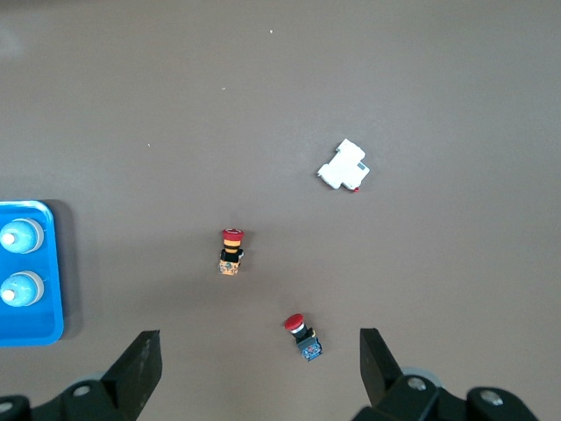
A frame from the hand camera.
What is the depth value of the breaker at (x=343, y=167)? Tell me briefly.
Around 57.0 cm.
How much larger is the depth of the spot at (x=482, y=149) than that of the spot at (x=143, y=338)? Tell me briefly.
By about 45.7 cm.
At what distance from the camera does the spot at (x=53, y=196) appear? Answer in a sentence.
The spot at (x=53, y=196) sits about 61.7 cm away.
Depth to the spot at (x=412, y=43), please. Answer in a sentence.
I'd estimate 58.4 cm.
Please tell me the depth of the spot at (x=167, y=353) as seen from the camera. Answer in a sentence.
Its depth is about 63.6 cm.
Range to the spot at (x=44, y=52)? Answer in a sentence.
That's 59.7 cm.
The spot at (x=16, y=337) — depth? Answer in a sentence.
It's about 61.5 cm away.
